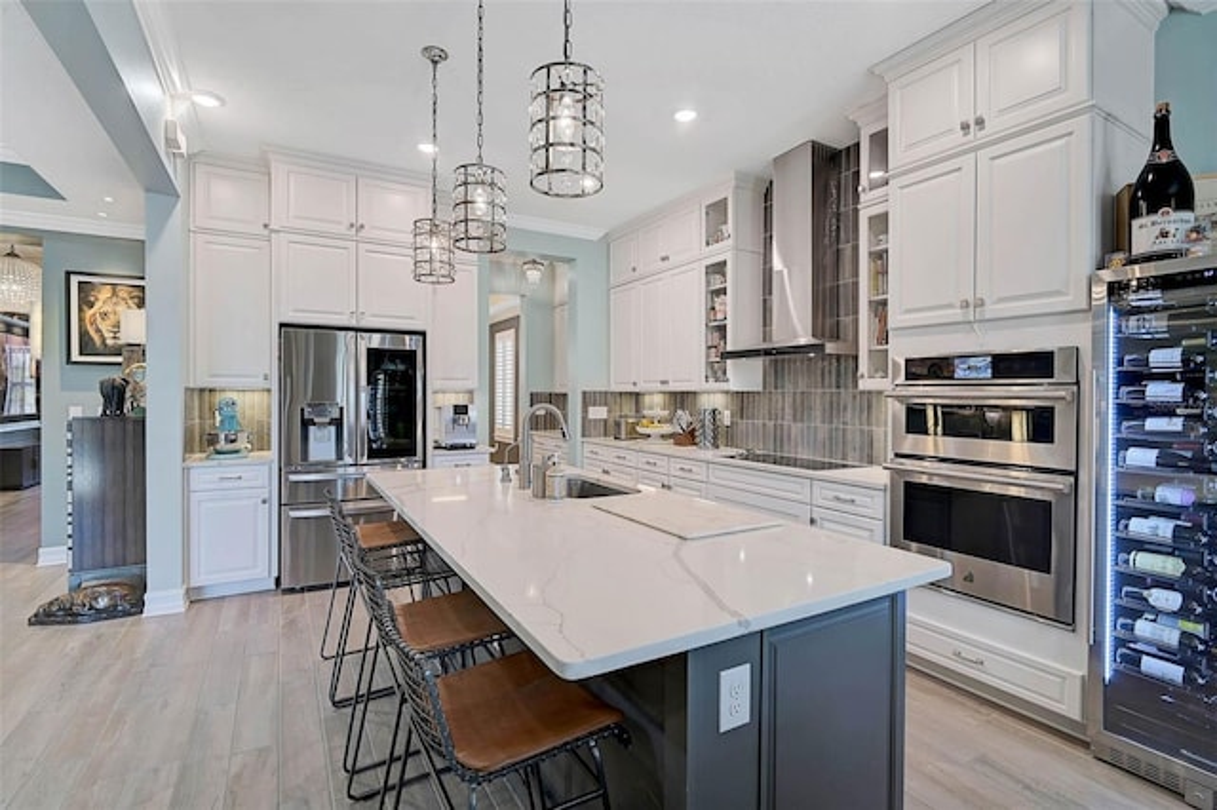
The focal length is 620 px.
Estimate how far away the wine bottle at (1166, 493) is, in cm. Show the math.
Endpoints: (1137, 489), (1196, 497)
Actual span ≈ 19.7 cm
Apparent span = √((1196 - 1137)² + (497 - 489)²) = 60 px
Depth = focal length × actual span / apparent span = 620 × 19.7 / 60 = 203.6 cm
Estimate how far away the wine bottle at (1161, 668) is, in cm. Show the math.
Endpoints: (1115, 654), (1206, 683)
Actual span ≈ 32.2 cm
Apparent span = √((1206 - 1115)² + (683 - 654)²) = 96 px
Depth = focal length × actual span / apparent span = 620 × 32.2 / 96 = 208.0 cm
